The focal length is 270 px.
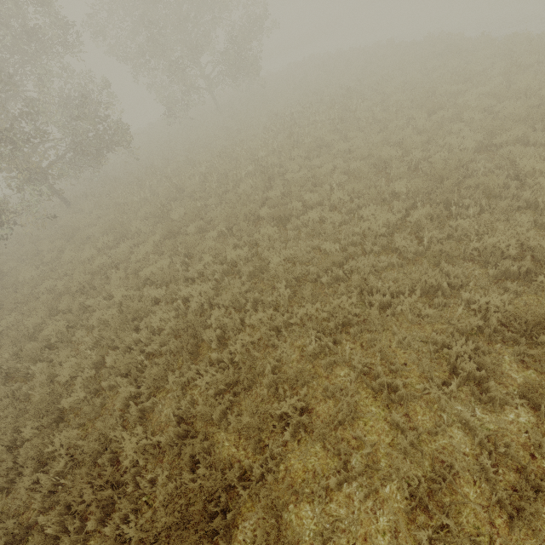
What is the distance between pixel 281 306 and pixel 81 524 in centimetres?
474

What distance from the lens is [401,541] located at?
120 inches

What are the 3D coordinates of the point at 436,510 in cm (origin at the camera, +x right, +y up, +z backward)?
(189, -274, -314)

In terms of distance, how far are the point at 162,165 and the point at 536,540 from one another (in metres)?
19.0

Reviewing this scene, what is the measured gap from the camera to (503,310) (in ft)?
13.1

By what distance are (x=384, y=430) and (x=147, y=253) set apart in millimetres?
8163

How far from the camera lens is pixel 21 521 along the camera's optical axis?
179 inches

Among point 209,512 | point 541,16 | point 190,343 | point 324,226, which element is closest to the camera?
point 209,512

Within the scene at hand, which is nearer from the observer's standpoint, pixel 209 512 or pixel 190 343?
pixel 209 512

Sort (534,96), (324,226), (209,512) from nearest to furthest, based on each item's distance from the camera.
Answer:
1. (209,512)
2. (324,226)
3. (534,96)

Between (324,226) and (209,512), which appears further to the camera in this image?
(324,226)

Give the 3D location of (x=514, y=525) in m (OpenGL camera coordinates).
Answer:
(2.41, -2.52, -2.71)

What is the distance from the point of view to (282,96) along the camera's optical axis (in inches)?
780

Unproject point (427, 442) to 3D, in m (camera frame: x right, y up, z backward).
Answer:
(2.04, -2.25, -3.60)

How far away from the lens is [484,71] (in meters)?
11.0

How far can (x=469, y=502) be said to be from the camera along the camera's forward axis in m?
2.89

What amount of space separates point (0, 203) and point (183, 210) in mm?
8532

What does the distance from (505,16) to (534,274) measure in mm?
24613

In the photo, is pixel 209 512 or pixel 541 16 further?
pixel 541 16

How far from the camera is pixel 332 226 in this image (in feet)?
23.7

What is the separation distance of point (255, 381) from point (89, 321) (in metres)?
5.17

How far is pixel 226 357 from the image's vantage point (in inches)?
205

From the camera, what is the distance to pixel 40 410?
18.3 feet
